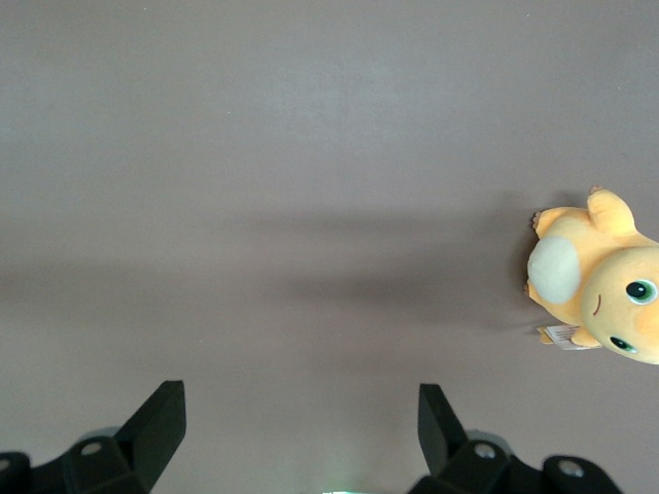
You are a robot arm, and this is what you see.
Please report the distance between the lens and the point at column 489, row 382. Answer in a sentence.
The camera is 638 millimeters from the point at column 489, row 382.
Find the depth of the point at column 321, row 112. Tell me briefly.
Approximately 536 millimeters.
Could you estimate how far the point at column 386, row 198 is from the camera? Tell me briefly.
Close to 564 millimeters.
